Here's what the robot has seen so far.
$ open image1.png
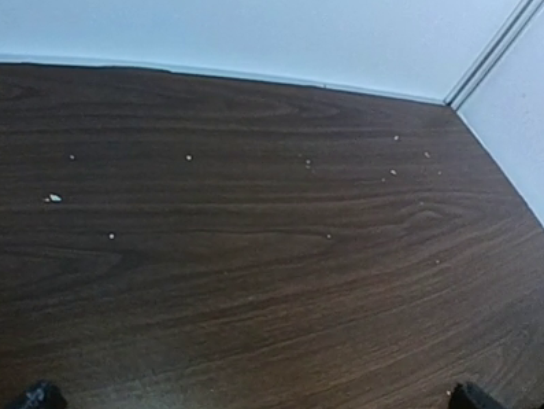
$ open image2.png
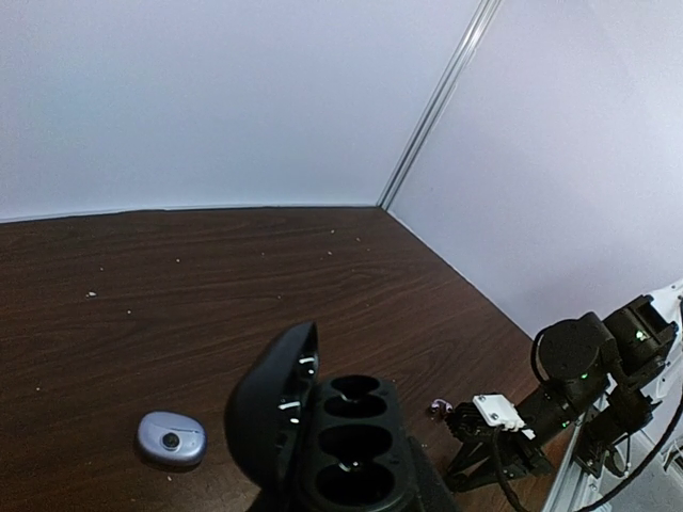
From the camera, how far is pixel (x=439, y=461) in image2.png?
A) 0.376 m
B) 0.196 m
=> A)
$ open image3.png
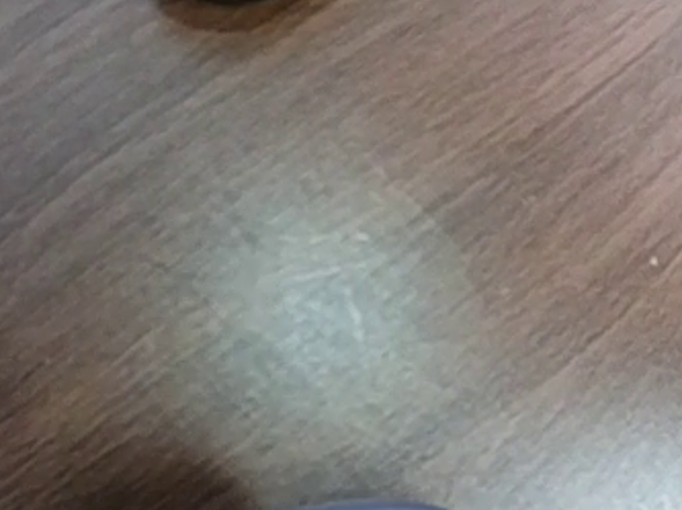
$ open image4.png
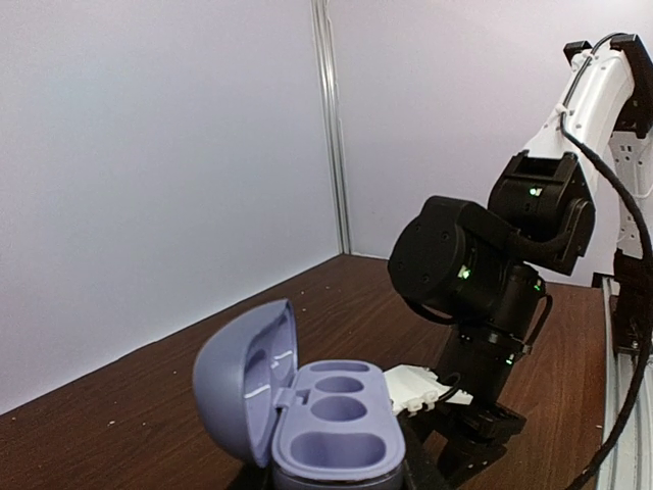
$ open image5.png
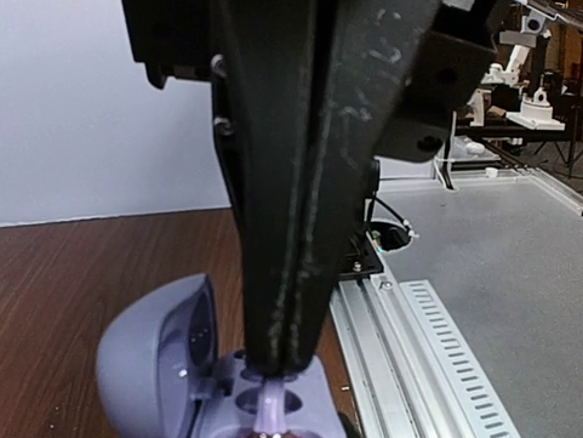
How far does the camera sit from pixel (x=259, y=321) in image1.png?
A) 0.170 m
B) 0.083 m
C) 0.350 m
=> C)
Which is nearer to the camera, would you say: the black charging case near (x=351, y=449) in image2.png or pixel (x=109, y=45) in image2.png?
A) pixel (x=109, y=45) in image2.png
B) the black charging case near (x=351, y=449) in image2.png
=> B)
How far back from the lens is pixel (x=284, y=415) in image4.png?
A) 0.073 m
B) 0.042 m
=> A)
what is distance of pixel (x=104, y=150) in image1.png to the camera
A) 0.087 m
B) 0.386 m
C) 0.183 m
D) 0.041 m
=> B)
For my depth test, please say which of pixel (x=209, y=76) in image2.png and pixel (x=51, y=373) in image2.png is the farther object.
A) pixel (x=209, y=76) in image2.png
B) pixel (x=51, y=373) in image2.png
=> A)
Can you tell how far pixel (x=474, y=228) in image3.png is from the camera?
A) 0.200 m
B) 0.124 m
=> B)
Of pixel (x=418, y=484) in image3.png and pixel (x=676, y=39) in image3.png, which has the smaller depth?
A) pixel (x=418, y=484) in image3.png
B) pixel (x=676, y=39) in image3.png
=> A)
